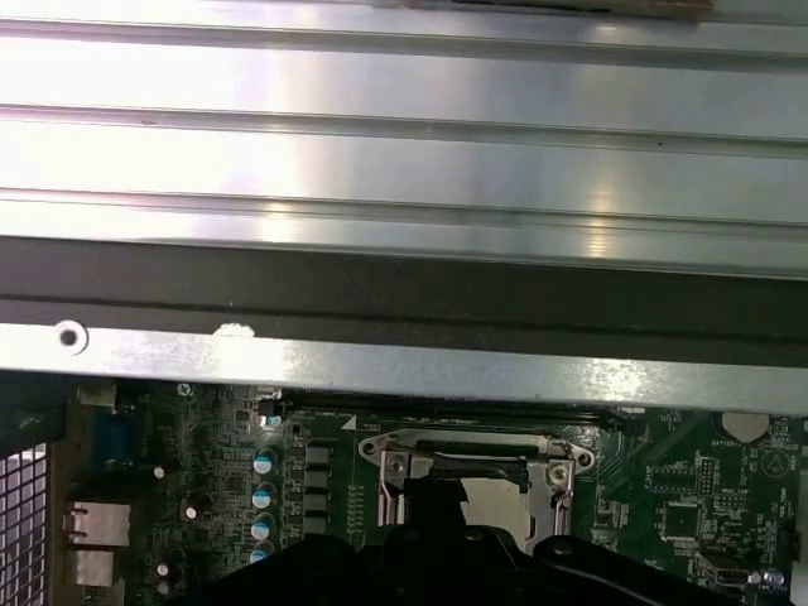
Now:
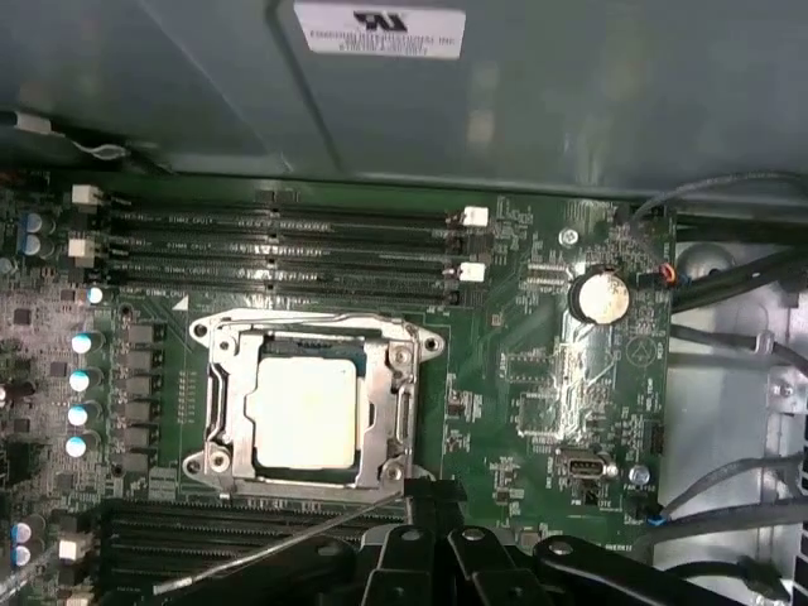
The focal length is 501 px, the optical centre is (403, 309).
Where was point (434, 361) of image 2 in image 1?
[586, 474]
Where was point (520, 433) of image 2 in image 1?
[663, 538]
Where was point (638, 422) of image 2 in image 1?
[772, 528]
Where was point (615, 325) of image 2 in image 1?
[754, 442]
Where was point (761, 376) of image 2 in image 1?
out of view
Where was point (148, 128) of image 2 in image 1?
hidden
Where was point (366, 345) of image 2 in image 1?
[527, 464]
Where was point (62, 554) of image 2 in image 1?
out of view
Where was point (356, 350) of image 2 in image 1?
[518, 471]
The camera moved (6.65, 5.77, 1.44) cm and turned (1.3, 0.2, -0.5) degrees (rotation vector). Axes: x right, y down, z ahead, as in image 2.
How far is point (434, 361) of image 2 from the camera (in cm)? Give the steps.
Same point in image 1: (586, 474)
Lens distortion: small
With the camera's turn undone = (586, 474) rotated by (-1.3, -0.2, 0.5) degrees = (584, 488)
Disparity in x = 584 - 434 = 150 px
Pixels from centre = 584 - 403 = 181 px
Depth = (focal length * move right - pixels from centre * move ahead) / disparity = (501 * 6.65 - 181 * 1.44) / 150 = (3331.65 - 260.64) / 150 = 3071.01 / 150 = 20.5 cm
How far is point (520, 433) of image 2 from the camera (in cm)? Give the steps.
Same point in image 1: (663, 538)
Lens distortion: small
With the camera's turn undone = (663, 538) rotated by (-1.3, -0.2, 0.5) degrees = (661, 554)
Disparity in x = 661 - 520 = 141 px
Pixels from centre = 661 - 403 = 258 px
Depth = (focal length * move right - pixels from centre * move ahead) / disparity = (501 * 6.65 - 258 * 1.44) / 141 = (3331.65 - 371.52) / 141 = 2960.13 / 141 = 21.0 cm
